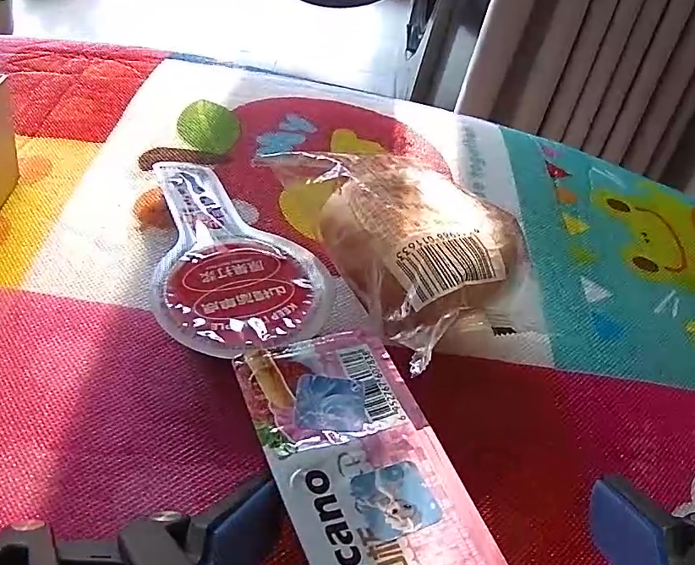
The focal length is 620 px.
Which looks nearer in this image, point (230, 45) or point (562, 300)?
point (562, 300)

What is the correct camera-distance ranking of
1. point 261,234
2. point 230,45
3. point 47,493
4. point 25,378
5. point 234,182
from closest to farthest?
point 47,493 < point 25,378 < point 261,234 < point 234,182 < point 230,45

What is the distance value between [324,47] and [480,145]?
1512 millimetres

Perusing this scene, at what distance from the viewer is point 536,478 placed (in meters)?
0.19

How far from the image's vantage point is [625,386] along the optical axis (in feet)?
0.74

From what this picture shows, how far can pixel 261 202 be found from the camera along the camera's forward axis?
267 millimetres

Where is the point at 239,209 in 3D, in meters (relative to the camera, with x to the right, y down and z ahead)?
(-0.045, -0.031, 0.261)

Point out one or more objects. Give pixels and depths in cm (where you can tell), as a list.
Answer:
- round red-lidded sauce cup [240, 295]: 20.4 cm
- colourful cartoon play mat [638, 405]: 21.8 cm
- clear-wrapped bread bun [426, 254]
- long pink Volcano snack packet [391, 524]

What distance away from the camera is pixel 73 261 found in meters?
0.23

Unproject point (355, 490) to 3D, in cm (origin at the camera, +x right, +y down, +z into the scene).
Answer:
(0.1, 4.9, 14.4)

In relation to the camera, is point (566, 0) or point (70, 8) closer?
point (566, 0)

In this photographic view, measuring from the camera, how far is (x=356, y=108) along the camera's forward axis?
1.115 ft

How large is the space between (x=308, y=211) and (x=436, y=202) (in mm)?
71

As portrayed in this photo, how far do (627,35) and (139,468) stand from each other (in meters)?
0.68

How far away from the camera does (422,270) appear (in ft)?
0.62

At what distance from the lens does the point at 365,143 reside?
12.33 inches

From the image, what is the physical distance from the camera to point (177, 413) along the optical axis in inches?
7.35

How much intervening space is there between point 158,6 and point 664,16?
5.353 feet
